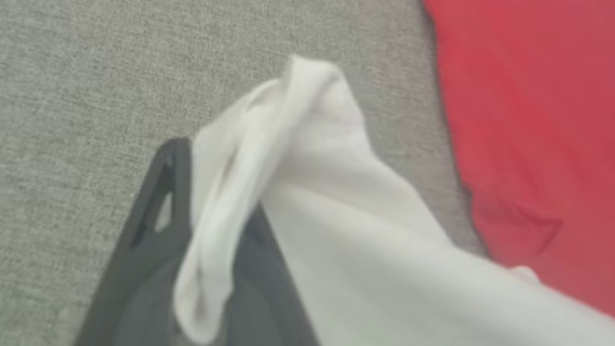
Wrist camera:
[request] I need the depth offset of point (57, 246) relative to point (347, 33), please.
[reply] Approximately -9.3 centimetres.
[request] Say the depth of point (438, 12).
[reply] Approximately 25.2 centimetres.
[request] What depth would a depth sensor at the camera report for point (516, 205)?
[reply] Approximately 18.5 centimetres.
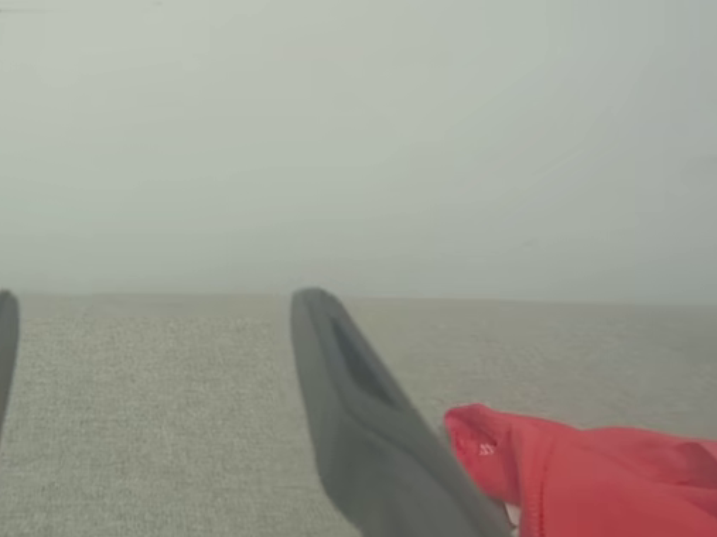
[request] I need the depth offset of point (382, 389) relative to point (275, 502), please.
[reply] Approximately -20.1 centimetres.
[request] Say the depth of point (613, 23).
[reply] Approximately 63.7 centimetres.
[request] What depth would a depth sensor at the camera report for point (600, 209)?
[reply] Approximately 71.8 centimetres.
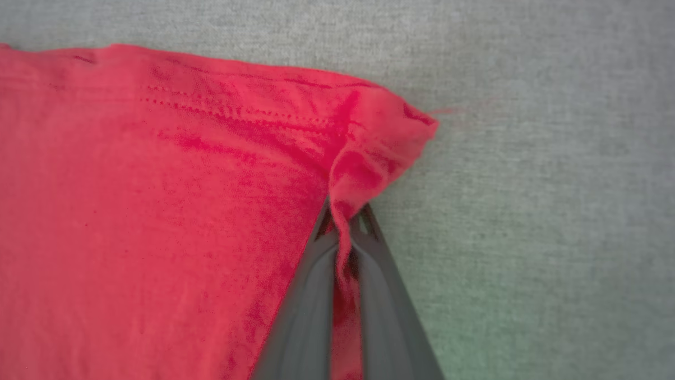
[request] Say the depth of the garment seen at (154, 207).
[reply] Approximately 10.6 centimetres.
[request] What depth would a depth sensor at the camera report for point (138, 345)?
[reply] Approximately 10.4 centimetres.
